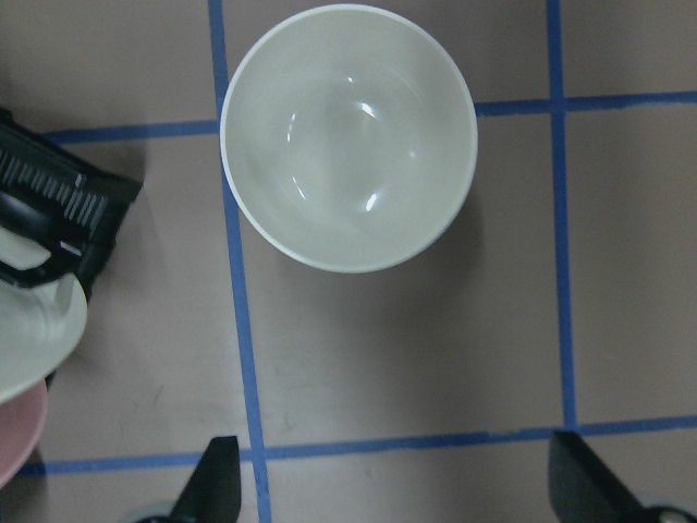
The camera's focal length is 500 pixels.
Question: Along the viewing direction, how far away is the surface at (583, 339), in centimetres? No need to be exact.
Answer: About 38 centimetres.

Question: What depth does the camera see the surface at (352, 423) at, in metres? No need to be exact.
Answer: Approximately 0.38 metres.

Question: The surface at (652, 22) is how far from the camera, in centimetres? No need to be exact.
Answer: I'd estimate 36 centimetres.

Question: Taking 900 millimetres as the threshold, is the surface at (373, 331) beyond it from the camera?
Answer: no

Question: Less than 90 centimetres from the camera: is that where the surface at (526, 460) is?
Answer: yes

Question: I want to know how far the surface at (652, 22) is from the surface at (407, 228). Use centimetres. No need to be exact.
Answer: I get 23 centimetres.

